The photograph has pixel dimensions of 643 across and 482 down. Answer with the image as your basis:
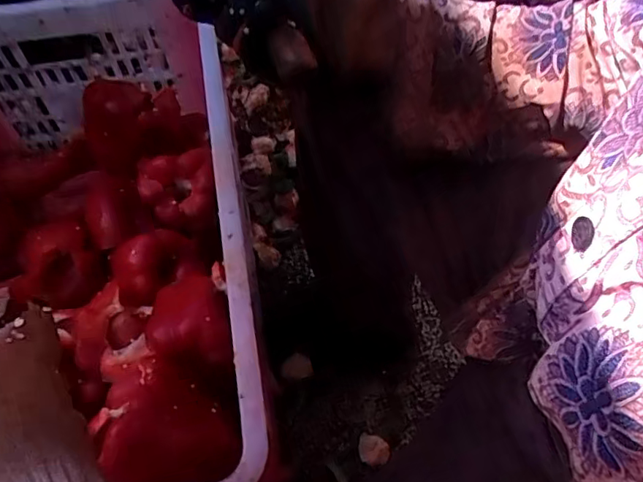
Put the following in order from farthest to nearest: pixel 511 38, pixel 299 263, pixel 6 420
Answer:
pixel 299 263, pixel 511 38, pixel 6 420

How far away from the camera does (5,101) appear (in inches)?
25.57

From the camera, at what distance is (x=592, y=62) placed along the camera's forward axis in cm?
34.4

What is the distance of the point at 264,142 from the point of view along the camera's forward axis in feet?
2.663

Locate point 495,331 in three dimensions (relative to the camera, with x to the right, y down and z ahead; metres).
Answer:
(0.119, 0.063, 0.373)

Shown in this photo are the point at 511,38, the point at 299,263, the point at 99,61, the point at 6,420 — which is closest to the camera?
the point at 6,420

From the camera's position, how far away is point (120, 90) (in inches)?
24.62

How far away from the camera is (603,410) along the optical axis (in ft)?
0.694

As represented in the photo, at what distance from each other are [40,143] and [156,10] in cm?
27.2

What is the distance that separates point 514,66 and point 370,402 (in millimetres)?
467

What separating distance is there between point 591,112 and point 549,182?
0.061 metres

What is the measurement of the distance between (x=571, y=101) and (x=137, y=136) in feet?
1.530

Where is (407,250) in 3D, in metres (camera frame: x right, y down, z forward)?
(0.077, 0.008, 0.488)

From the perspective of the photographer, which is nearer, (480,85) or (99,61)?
(480,85)

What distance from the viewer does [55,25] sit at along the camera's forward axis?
57.2 cm

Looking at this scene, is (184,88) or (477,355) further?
(184,88)

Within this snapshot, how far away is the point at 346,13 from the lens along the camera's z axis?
0.346m

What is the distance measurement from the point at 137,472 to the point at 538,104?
0.366 meters

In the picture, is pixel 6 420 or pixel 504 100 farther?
pixel 504 100

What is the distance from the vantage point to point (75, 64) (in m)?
0.621

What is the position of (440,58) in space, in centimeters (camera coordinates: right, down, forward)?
(7.8, -12.0, 35.7)

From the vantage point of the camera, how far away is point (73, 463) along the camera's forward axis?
196 millimetres

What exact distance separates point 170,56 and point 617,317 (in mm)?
564
